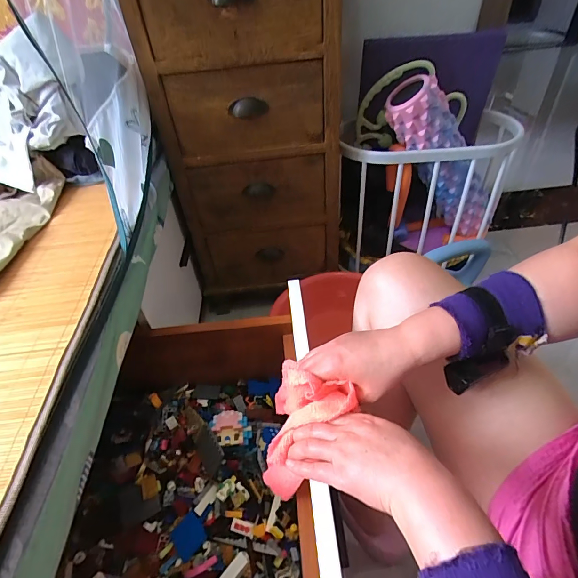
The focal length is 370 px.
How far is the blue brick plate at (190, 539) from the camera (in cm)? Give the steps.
Edges: (202, 518), (175, 550)
Physical size ≈ 6.3 cm
Size in the image = √((202 − 175)² + (550 − 518)²) = 42 px
Depth = focal length × physical size / size in the image = 370 × 6.3 / 42 = 55.5 cm
